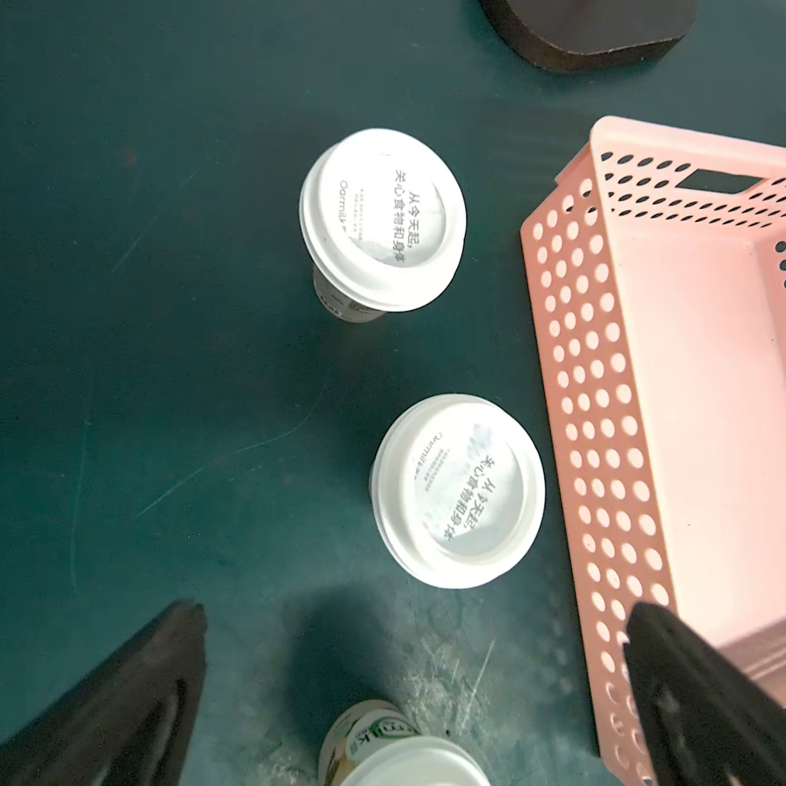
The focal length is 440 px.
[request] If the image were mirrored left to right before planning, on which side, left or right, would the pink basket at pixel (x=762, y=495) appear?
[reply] Left.
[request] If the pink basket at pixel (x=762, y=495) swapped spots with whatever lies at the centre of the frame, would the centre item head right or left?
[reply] Right.
